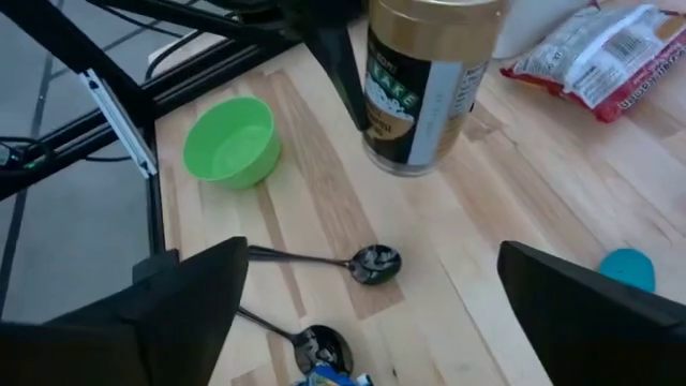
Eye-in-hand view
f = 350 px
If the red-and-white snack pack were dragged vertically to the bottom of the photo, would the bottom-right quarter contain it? yes
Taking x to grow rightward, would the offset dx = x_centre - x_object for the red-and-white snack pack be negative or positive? negative
